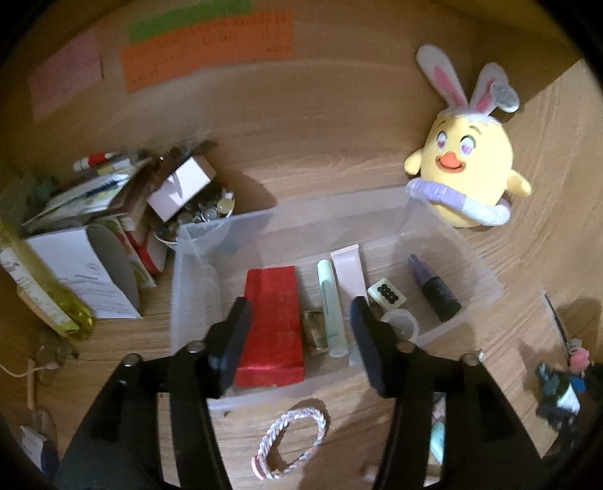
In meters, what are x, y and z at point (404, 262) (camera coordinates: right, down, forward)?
(0.125, 0.023, 0.261)

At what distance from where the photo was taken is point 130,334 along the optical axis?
194mm

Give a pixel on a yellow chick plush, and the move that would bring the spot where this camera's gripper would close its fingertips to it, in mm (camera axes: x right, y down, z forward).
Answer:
(467, 166), offset (212, -134, 96)

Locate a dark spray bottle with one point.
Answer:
(435, 288)

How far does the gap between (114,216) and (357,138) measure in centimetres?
32.2

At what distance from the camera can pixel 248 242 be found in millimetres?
232

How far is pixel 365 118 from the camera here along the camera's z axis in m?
0.287

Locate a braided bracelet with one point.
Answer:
(292, 439)

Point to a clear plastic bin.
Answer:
(196,241)

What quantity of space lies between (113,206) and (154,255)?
82mm

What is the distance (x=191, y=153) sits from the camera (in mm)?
215

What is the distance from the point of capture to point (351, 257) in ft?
0.830

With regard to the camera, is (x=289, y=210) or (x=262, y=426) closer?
(x=262, y=426)

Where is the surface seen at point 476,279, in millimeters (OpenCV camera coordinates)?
(162, 32, 167)

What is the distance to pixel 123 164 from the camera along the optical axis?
0.186 m

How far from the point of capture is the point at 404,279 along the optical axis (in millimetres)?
244

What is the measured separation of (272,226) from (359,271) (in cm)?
10.2

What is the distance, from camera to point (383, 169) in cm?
35.3

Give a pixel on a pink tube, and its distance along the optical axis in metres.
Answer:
[348,267], 0.243 metres

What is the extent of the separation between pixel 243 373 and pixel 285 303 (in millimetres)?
78

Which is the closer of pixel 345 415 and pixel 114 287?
pixel 345 415

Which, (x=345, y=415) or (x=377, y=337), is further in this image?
(x=345, y=415)

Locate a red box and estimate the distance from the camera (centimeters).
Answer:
[273,320], 19.1 centimeters
